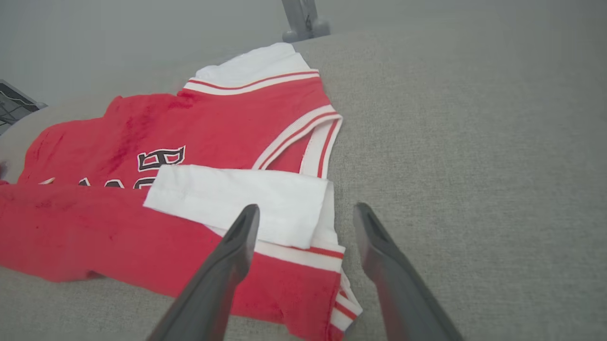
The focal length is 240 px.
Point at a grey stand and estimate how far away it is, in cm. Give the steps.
Location: (308, 26)
Edge pixels: (287, 21), (325, 20)
Size in pixels = sqrt((325 - 287)^2 + (21 - 20)^2) = 38 px
Real size: about 9.0 cm
Distance = focal length * real size / size in pixels = 240 * 9.0 / 38 = 56.8 cm
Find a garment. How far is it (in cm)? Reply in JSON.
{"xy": [81, 231], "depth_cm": 21.0}
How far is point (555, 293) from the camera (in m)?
0.119
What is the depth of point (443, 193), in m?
0.159
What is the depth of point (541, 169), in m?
0.151
